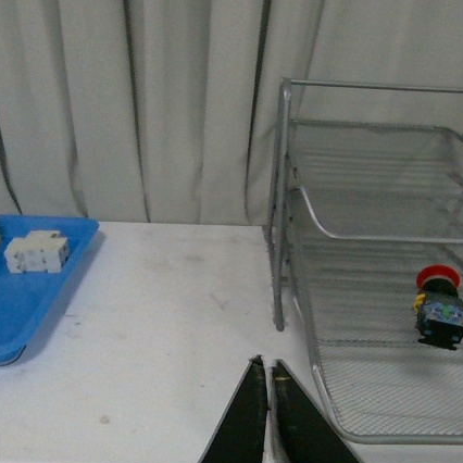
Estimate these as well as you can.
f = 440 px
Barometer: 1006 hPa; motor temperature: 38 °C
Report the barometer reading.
1006 hPa

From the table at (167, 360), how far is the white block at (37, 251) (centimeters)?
25.3 cm

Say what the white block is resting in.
The white block is in the blue tray.

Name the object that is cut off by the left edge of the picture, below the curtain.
A blue tray

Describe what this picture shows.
A white table in front of pale curtains holds a blue tray with a white block in it and a metal wire rack with a dark toy-like object with a red top, while a dark gripper shows at the bottom.

